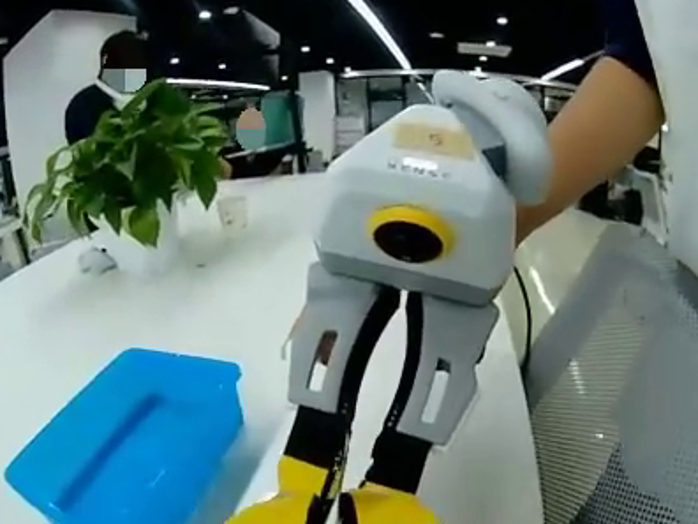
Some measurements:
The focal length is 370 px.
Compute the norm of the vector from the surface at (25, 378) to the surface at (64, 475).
Approx. 22.8 centimeters
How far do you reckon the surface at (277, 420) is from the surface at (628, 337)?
Approx. 28.9 centimeters
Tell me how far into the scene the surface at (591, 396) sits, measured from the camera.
Approx. 24.5 centimeters
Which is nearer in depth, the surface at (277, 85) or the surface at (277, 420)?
The surface at (277, 420)
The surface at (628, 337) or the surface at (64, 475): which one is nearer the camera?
The surface at (64, 475)
